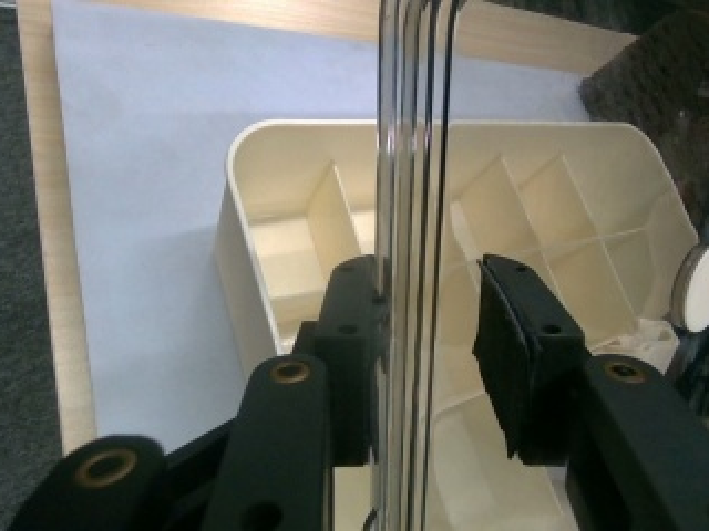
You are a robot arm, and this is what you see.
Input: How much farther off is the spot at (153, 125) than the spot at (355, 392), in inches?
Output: ~7.2 inches
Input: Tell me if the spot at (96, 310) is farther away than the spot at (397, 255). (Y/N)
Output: Y
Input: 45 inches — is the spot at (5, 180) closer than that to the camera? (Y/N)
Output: Y
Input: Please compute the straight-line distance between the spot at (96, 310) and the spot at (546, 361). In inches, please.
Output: ~8.2 inches
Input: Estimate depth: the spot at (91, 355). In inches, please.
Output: ~8.4 inches
